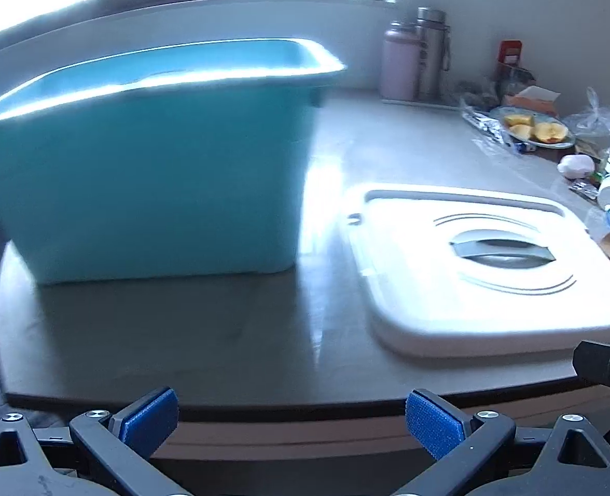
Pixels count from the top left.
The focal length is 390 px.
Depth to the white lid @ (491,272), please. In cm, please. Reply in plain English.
The white lid @ (491,272) has a depth from the camera of 33.6 centimeters.
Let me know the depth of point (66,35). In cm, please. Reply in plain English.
The image puts point (66,35) at a depth of 75.4 centimeters.
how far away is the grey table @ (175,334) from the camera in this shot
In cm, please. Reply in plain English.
The grey table @ (175,334) sits 27.7 centimeters from the camera.
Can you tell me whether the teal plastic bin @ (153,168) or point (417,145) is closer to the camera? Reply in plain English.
Depth-wise, of the teal plastic bin @ (153,168) and point (417,145), the nearer is the teal plastic bin @ (153,168).
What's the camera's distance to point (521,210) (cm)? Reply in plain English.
From the lens, point (521,210) is about 43.8 centimeters away.
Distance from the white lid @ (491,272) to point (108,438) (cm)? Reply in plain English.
The estimated distance from the white lid @ (491,272) to point (108,438) is 34.3 centimeters.
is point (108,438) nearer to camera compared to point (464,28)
yep
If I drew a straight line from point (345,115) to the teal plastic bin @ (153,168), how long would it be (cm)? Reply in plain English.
Straight-line distance, point (345,115) to the teal plastic bin @ (153,168): 54.7 centimeters.
